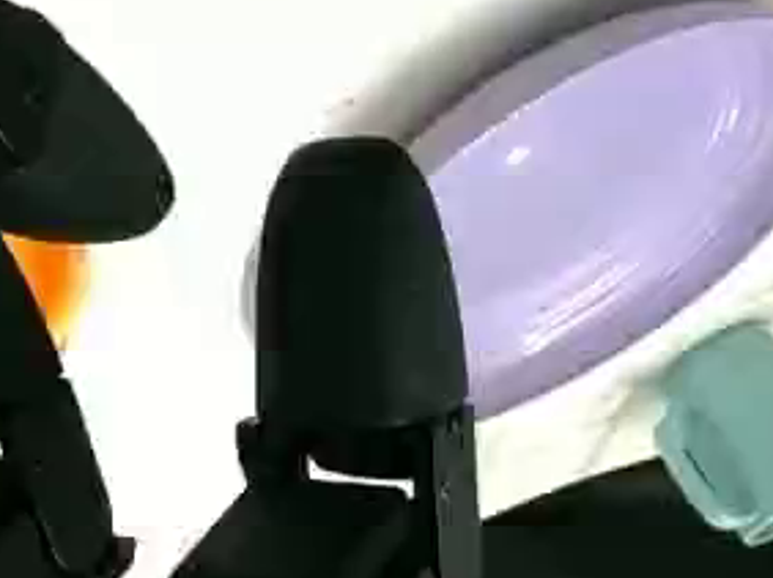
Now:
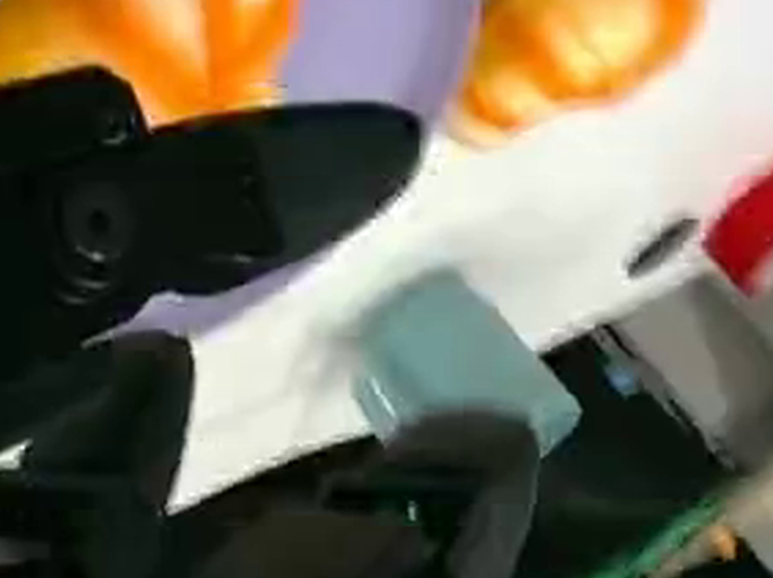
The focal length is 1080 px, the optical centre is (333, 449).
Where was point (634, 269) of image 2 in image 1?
out of view
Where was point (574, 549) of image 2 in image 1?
out of view
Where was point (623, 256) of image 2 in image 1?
out of view
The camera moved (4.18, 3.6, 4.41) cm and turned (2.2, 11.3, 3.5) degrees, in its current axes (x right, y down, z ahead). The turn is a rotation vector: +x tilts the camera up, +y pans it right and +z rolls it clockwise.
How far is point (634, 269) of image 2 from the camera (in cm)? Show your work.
Match in image 1: out of view, so can't triangulate
Depth ≈ 72.0 cm
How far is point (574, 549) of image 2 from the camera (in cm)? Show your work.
Match in image 1: out of view, so can't triangulate
Depth ≈ 107.8 cm
